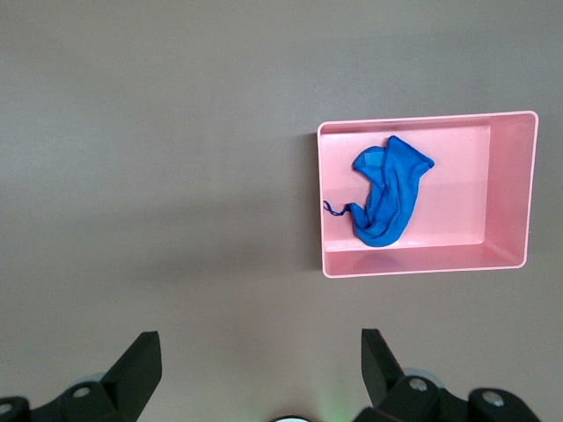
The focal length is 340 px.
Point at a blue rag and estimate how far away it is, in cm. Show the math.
Position in the image: (393, 169)
Edges: (353, 230), (414, 148)
Size in pixels = √((414 - 353)² + (230 - 148)²) = 102 px
Real size ≈ 17.6 cm
Depth = focal length × real size / size in pixels = 340 × 17.6 / 102 = 58.7 cm
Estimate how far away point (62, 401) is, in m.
0.101
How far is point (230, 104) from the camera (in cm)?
58.6
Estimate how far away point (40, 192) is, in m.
0.619
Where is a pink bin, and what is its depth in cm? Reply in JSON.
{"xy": [470, 221], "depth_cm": 62.1}
